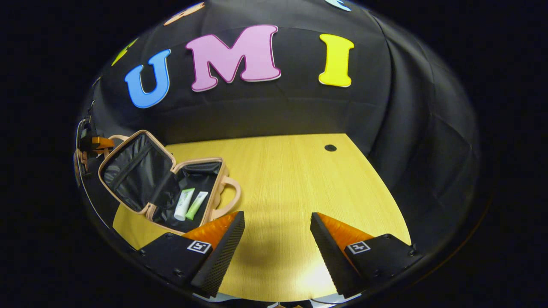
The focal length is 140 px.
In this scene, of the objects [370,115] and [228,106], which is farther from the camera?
[370,115]

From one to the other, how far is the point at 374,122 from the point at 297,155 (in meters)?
0.523

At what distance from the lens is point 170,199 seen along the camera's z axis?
14.45 inches

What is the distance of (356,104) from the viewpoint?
1.781ft

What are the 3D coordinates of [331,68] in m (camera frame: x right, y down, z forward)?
(0.232, -0.415, 0.411)

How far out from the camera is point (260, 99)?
51.4 centimetres

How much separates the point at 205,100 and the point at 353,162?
0.683 metres

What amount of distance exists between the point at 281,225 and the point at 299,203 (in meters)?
0.093

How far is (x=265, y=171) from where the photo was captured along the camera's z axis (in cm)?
49.7

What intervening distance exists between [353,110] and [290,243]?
68.8 cm

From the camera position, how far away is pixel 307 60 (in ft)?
1.283

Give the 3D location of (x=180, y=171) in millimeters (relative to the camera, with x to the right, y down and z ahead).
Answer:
(-383, 65, 464)

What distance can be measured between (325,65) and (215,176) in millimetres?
659

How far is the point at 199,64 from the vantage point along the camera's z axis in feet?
1.130

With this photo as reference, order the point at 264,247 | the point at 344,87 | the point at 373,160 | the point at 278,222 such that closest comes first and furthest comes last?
the point at 264,247 < the point at 278,222 < the point at 344,87 < the point at 373,160

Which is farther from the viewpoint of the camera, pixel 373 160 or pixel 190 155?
pixel 373 160

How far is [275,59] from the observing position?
381 millimetres

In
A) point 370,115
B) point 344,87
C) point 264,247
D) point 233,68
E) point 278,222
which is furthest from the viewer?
point 370,115

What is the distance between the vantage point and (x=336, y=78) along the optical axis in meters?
0.446

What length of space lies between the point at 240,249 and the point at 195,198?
24.3 centimetres

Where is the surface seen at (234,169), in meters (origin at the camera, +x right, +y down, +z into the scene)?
(-0.156, 0.052, 0.514)

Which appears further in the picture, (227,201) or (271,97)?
(271,97)

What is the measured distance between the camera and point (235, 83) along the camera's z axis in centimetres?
44.3
